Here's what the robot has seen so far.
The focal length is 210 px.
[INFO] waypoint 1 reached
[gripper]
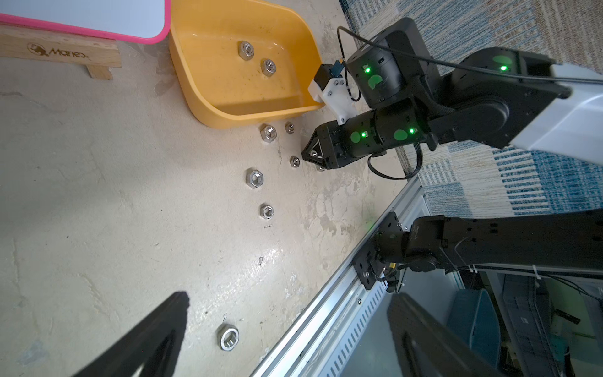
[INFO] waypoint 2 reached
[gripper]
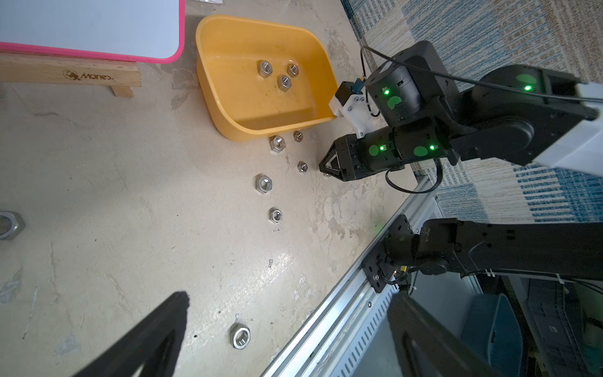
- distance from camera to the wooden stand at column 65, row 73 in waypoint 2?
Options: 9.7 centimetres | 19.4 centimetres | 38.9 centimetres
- 19.4 centimetres
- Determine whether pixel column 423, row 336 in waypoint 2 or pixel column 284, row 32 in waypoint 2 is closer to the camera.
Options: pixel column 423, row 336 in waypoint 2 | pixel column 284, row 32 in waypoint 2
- pixel column 423, row 336 in waypoint 2
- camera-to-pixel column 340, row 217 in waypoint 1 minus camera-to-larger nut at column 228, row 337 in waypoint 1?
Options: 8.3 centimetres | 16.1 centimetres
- 16.1 centimetres
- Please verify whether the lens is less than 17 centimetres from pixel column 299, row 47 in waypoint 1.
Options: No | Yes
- No
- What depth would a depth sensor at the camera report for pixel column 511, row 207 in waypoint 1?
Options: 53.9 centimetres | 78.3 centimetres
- 53.9 centimetres
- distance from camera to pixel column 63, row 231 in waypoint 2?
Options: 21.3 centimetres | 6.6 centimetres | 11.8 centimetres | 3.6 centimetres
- 21.3 centimetres
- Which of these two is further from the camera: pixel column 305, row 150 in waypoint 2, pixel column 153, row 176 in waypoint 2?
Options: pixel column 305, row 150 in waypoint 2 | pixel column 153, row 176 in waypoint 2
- pixel column 305, row 150 in waypoint 2
